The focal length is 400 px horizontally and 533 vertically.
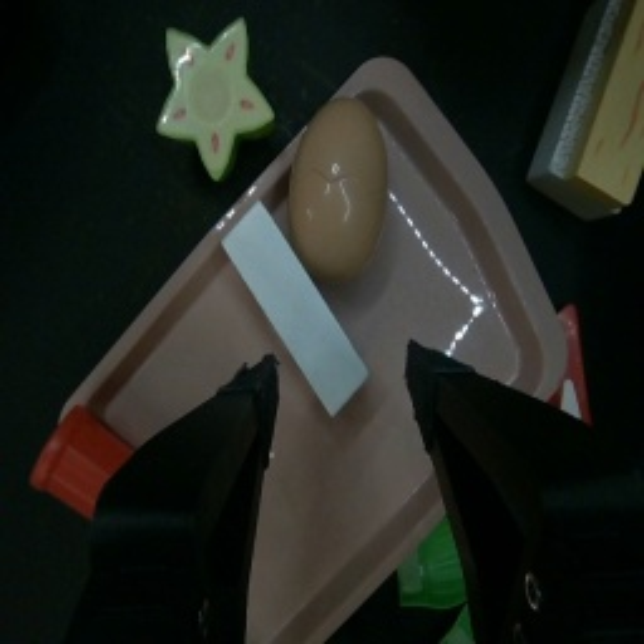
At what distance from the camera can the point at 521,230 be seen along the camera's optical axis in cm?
19.9

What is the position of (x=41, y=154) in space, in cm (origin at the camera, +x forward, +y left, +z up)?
(19.7, 14.2, 6.2)

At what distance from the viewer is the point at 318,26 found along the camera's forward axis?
19.5cm

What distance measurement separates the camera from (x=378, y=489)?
201 millimetres

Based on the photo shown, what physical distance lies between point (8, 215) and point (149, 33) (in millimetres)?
99

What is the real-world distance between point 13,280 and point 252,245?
0.419ft

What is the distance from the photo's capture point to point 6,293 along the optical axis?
19.9 cm

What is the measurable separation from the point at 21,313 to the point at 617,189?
283 mm

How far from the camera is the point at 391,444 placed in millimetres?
201

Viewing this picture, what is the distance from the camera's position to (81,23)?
0.641 feet

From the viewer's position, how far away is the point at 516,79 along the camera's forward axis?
19.7cm

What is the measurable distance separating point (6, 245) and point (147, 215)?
0.073 metres

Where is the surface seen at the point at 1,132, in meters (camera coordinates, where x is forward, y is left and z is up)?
(0.197, 0.162, 0.071)

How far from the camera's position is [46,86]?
196 millimetres

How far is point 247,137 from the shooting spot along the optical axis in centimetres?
18.1

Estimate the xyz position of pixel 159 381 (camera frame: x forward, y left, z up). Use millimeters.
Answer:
(198, 82, -23)

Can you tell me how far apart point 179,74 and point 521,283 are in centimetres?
17.2

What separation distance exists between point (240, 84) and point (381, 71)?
0.213 feet
